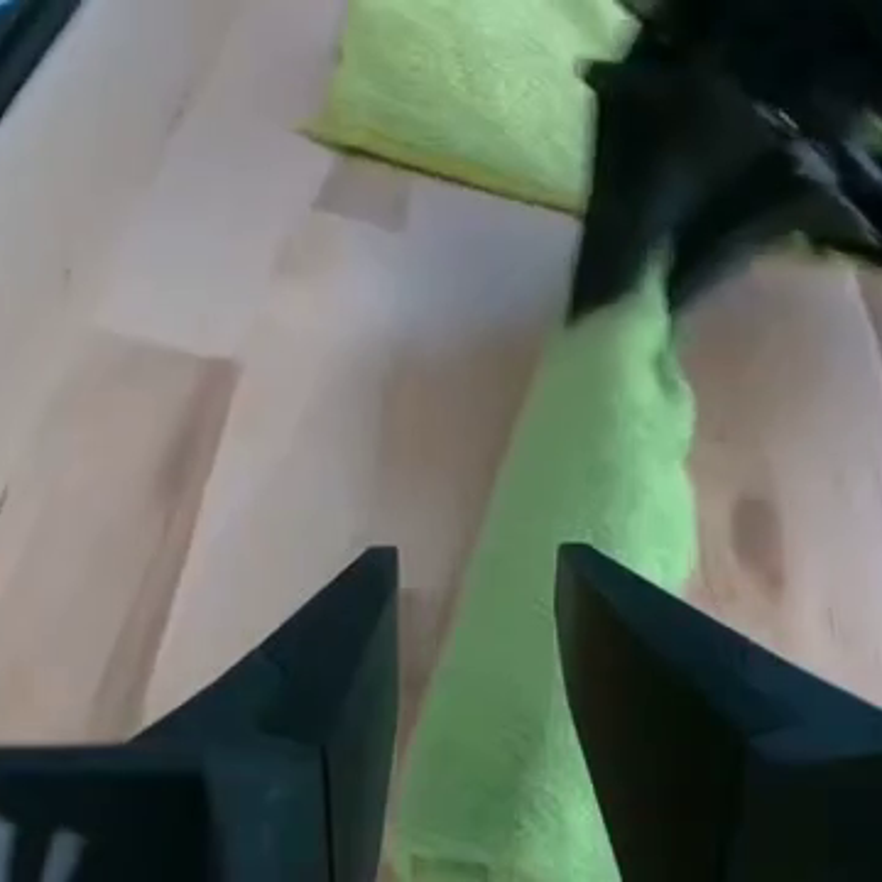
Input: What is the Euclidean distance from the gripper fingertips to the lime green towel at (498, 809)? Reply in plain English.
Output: Distance is 0.080 meters.
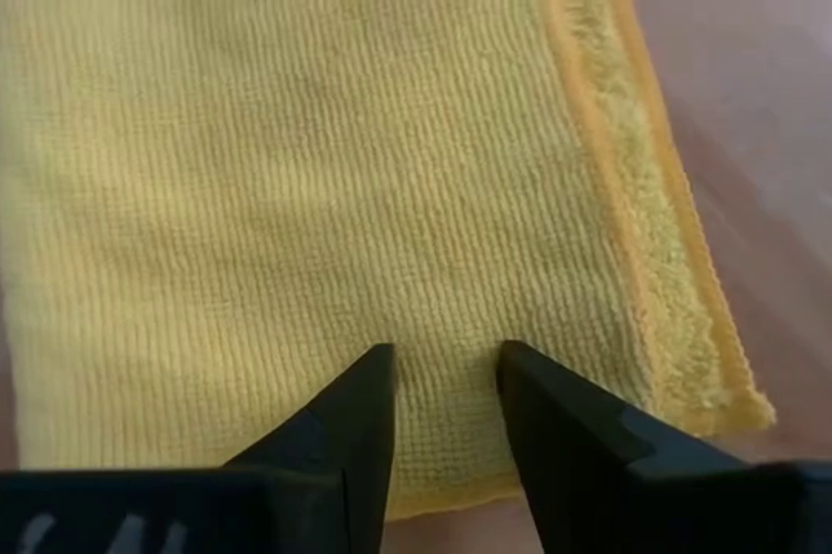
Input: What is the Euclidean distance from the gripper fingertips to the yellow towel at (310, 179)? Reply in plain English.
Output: Distance is 0.054 meters.
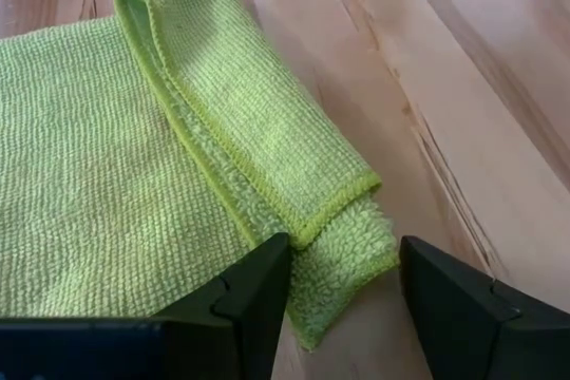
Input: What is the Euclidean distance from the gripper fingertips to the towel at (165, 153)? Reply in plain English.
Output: Distance is 0.075 meters.
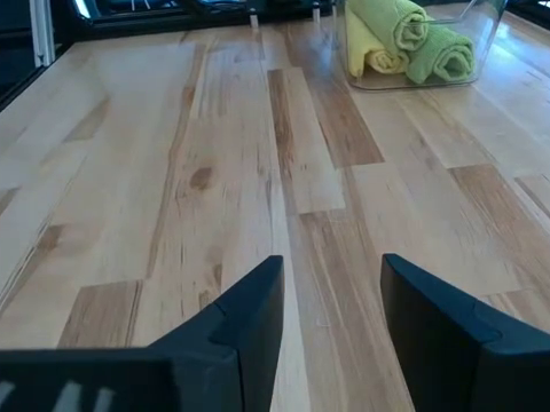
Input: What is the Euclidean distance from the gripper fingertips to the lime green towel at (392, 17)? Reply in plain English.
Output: Distance is 0.379 meters.
